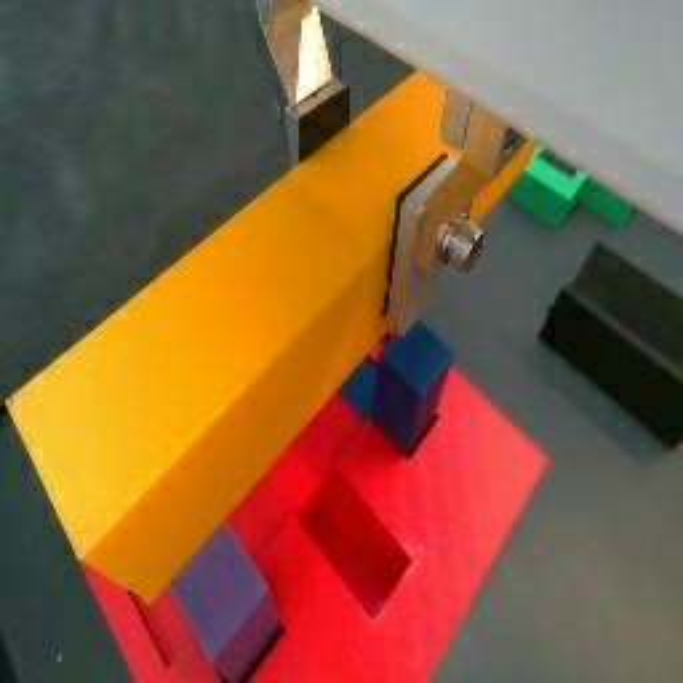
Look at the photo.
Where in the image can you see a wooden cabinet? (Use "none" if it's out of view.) none
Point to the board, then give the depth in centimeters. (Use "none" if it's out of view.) (468, 508), 24.8 centimeters
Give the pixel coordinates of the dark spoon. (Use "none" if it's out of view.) none
